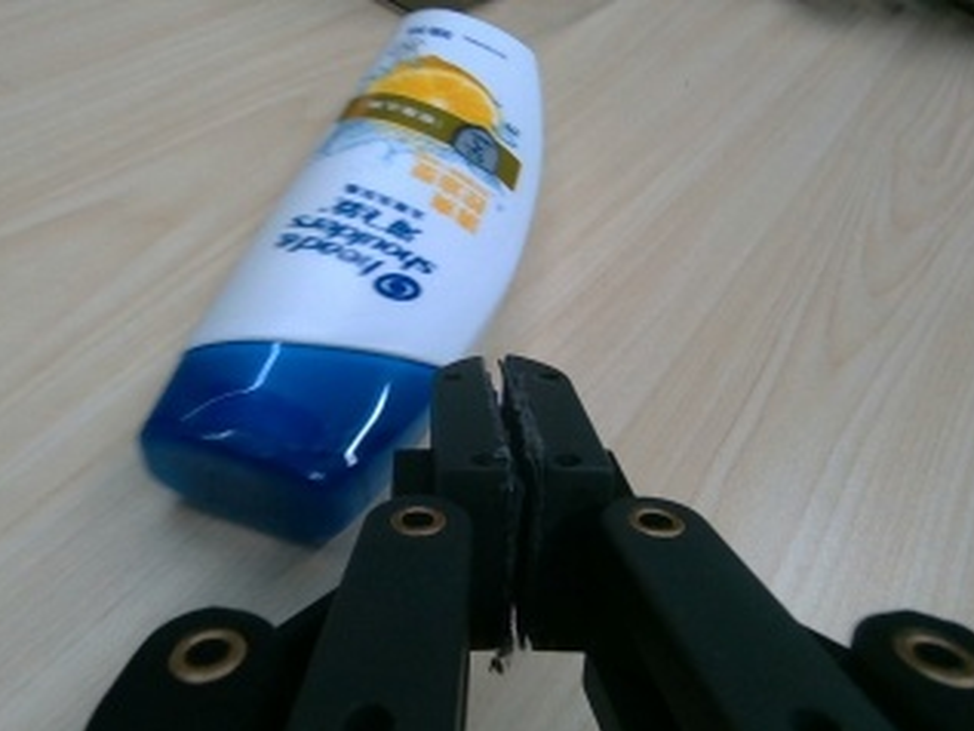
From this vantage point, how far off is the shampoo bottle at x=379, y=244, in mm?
147 millimetres
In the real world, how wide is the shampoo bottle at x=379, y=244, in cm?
5.5 centimetres
